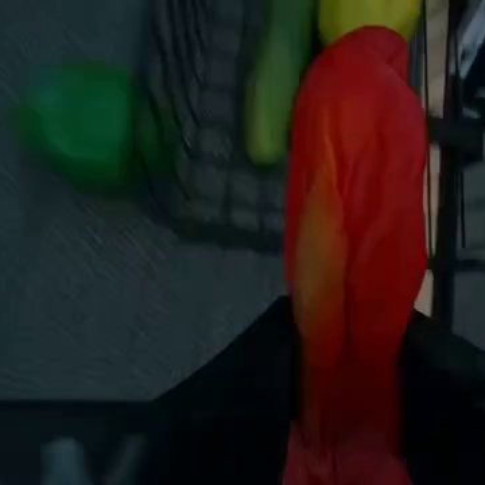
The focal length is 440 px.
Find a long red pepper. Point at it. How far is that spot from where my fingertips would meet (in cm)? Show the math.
Where the fingertips would meet: at (342, 322), depth ≈ 11.0 cm
Long red pepper: at (356, 202), depth ≈ 8.2 cm
Ahead = object depth − fingertip depth = 8.2 − 11.0 = -2.8 cm
Right of the fingertips ≈ 0.0 cm
Down from the fingertips ≈ -2.7 cm
Total distance = √(ahead² + right² + down²) = √((-2.8)² + 0.0² + (-2.7)²) = 3.9 cm
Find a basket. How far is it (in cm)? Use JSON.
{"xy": [212, 162], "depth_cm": 30.7}
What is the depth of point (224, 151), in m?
0.311
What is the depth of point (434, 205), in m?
0.366
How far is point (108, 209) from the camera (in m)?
0.277
